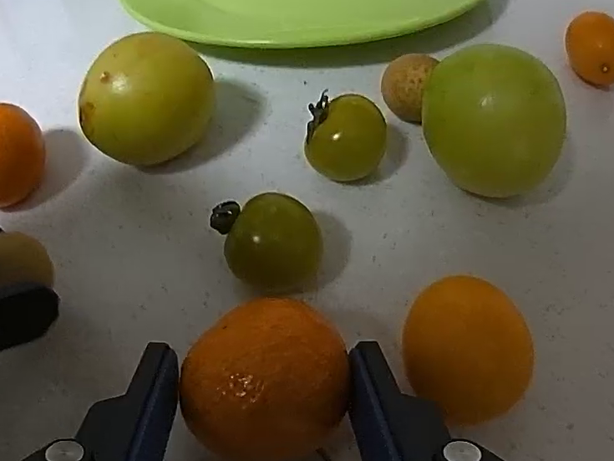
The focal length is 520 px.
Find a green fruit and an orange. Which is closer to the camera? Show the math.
Green fruit: at (493, 107), depth ≈ 13.6 cm
Orange: at (265, 382), depth ≈ 10.0 cm
Comparison: 10.0 < 13.6
Closer to the camera: orange
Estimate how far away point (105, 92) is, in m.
0.163
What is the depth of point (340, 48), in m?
0.230
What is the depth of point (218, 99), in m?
0.216
